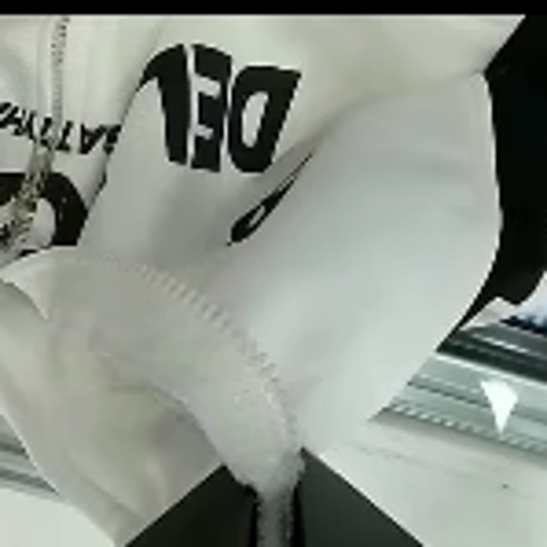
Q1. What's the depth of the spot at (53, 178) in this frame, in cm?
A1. Approximately 36.1 centimeters.

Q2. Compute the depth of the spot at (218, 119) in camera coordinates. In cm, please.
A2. Close to 34.5 centimeters.

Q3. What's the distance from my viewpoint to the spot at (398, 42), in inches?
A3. Around 13.4 inches.

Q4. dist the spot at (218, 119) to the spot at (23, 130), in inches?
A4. I'd say 3.2 inches.

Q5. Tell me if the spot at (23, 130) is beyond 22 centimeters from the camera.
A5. yes

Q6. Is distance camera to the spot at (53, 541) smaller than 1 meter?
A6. yes

